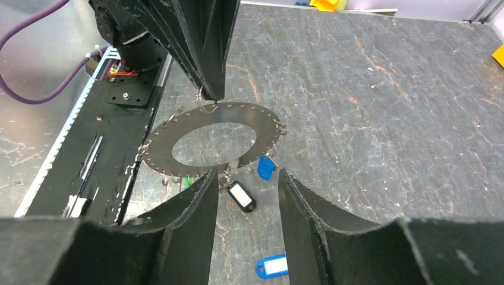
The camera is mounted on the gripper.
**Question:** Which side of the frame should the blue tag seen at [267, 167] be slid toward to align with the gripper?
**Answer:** Left

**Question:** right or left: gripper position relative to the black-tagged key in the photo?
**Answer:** Right

